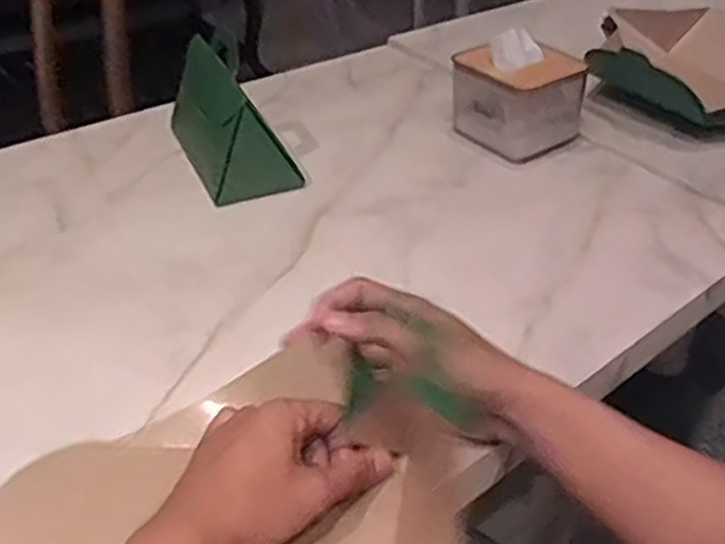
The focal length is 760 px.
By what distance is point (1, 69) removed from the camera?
244.0 cm

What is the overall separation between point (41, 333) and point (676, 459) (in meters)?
0.455

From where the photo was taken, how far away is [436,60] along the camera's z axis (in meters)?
0.978

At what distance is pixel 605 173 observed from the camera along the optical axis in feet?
2.465

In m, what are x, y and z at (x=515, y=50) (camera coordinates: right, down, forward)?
(0.161, -0.229, 0.773)

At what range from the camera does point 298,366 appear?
0.514 metres

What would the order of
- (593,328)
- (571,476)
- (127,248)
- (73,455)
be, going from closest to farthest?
(571,476)
(73,455)
(593,328)
(127,248)

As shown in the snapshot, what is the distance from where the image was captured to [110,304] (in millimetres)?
636

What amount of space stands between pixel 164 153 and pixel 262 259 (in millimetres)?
206

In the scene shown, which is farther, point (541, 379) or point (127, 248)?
point (127, 248)

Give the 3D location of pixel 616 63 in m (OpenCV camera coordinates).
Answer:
(0.274, -0.225, 0.783)

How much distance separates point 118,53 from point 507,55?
0.621 metres

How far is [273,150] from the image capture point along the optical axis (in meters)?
0.715

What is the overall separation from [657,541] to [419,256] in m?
0.311

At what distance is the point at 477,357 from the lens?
18.04 inches

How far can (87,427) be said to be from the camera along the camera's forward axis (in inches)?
21.33

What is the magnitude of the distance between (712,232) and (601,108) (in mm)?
251

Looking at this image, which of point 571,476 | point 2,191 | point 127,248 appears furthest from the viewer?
point 2,191

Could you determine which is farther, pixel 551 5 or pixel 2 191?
pixel 551 5

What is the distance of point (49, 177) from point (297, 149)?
22.5 centimetres

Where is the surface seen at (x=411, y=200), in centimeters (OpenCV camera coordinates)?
(5.1, -6.7, 72.6)

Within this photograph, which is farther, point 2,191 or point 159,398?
point 2,191

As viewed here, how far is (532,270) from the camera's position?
2.081 ft
